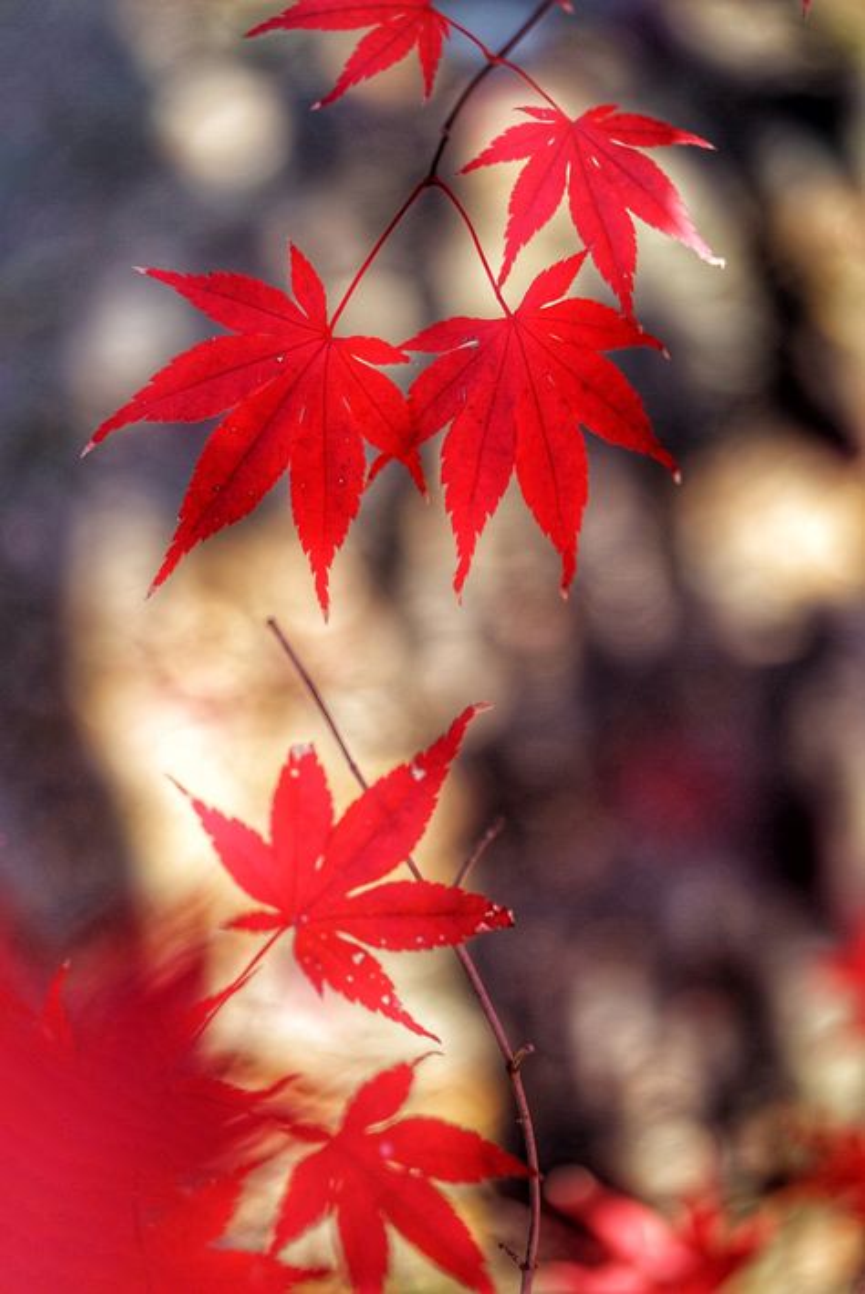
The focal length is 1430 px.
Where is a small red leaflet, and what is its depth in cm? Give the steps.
Location: (274, 411)
Edge pixels: (245, 276), (325, 608)
Apparent size = √((325 − 245)² + (608 − 276)²) = 342 px
Actual size ≈ 5.5 cm
Distance from the camera = focal length × actual size / apparent size = 1430 × 5.5 / 342 = 23.0 cm
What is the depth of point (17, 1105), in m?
0.240
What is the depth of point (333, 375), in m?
0.235
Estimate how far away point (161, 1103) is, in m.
0.246
